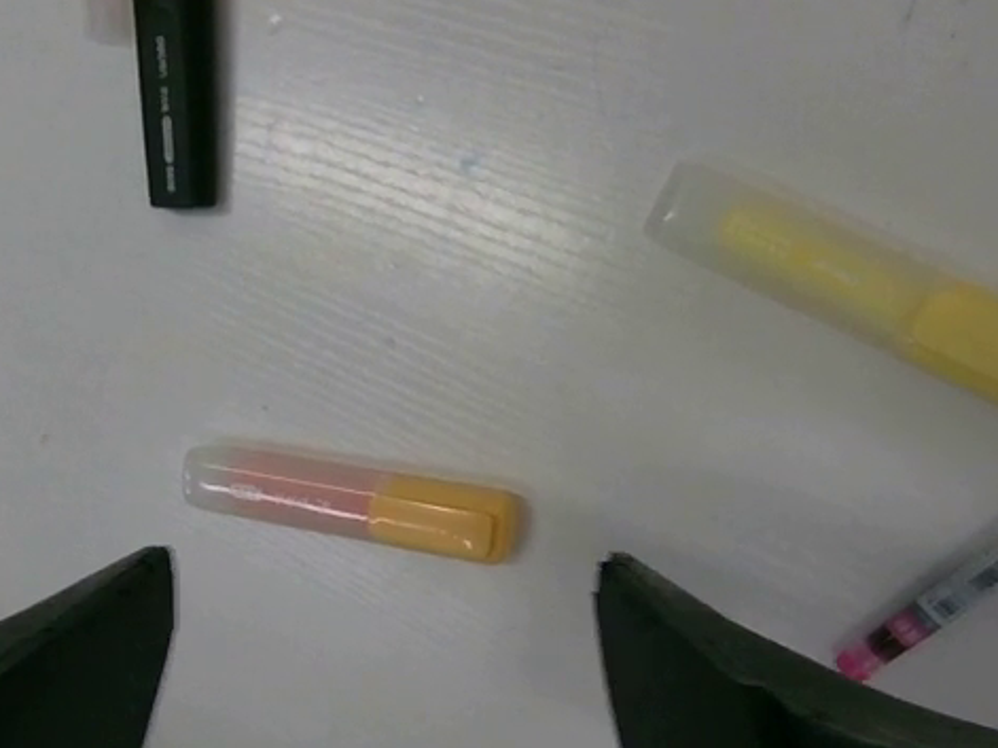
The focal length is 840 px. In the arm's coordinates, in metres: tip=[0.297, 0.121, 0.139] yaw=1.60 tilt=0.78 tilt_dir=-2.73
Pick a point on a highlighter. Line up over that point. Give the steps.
Highlighter: pixel (963, 331)
Spot straight below the gripper: (531, 464)
Gap right in the picture ≈ 0.111 m
Gap up in the picture ≈ 0.043 m
Picture right, in the arm's axes = (cos(yaw), sin(yaw)) = (cos(1.60), sin(1.60)) = (-0.029, 1.000)
Picture up, in the arm's axes = (-sin(yaw), cos(yaw)) = (-1.000, -0.029)
Move = gap right × picture right + gap up × picture up = 0.111 × (-0.029, 1.000) + 0.043 × (-1.000, -0.029) = (-0.046, 0.110) m
Target = tip + move = (0.297, 0.121) + (-0.046, 0.110) = (0.251, 0.231) m
Length of the move = √((-0.046)² + 0.110²) = 0.119 m
Lined up before moving (within 0.02 m)? 0.119 ≥ 0.02, so no
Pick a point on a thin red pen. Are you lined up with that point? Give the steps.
Thin red pen: pixel (920, 626)
Spot straight below the gripper: (531, 464)
Gap right in the picture ≈ 0.111 m
Gap up in the picture ≈ -0.037 m
Picture right, in the arm's axes = (cos(yaw), sin(yaw)) = (cos(1.60), sin(1.60)) = (-0.029, 1.000)
Picture up, in the arm's axes = (-sin(yaw), cos(yaw)) = (-1.000, -0.029)
Move = gap right × picture right + gap up × picture up = 0.111 × (-0.029, 1.000) + (-0.037) × (-1.000, -0.029) = (0.034, 0.112) m
Target = tip + move = (0.297, 0.121) + (0.034, 0.112) = (0.331, 0.233) m
Length of the move = √(0.034² + 0.112²) = 0.117 m
Lined up (within 0.02 m)? 0.117 ≥ 0.02, so no
